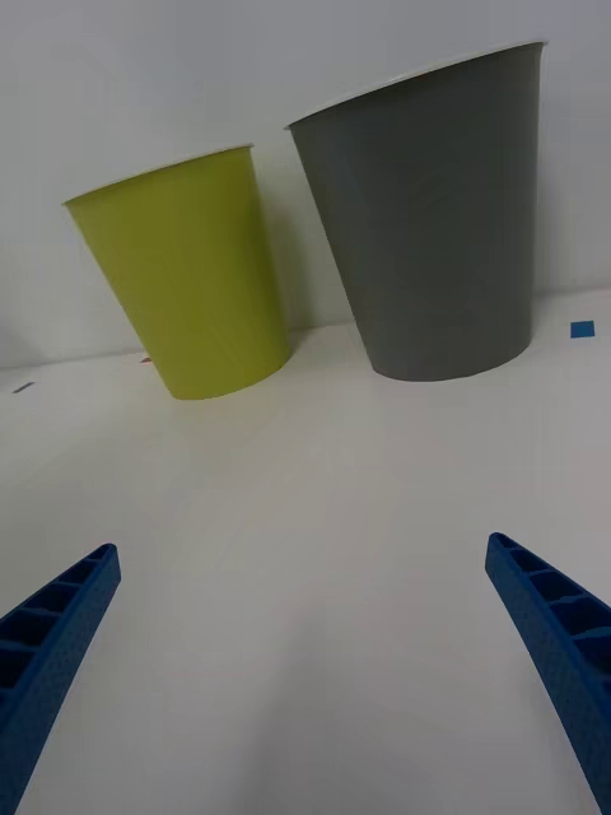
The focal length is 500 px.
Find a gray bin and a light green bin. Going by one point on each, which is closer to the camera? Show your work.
Gray bin: pixel (433, 229), depth: about 37.4 cm
Light green bin: pixel (199, 287), depth: about 48.7 cm
Depths: 37.4 < 48.7
Closer to the camera: gray bin
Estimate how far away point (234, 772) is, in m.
0.197
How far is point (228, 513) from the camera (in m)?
0.352
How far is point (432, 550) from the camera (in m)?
0.271
